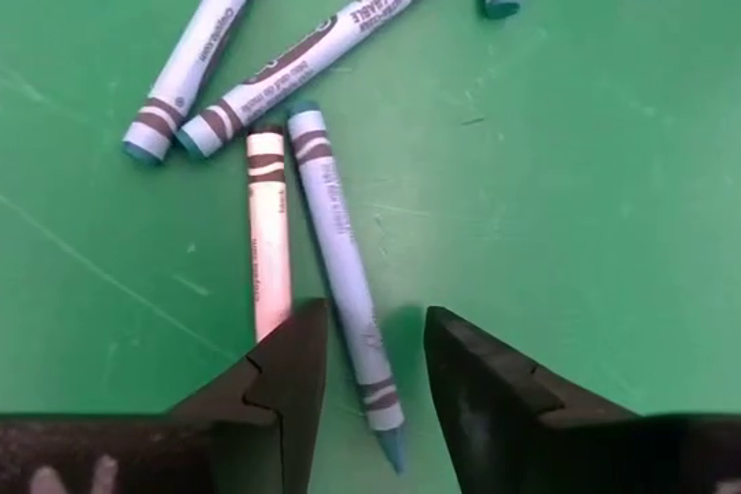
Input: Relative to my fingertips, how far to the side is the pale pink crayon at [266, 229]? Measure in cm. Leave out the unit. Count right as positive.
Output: -2.5
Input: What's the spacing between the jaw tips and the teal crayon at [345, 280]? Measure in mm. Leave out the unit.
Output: 14
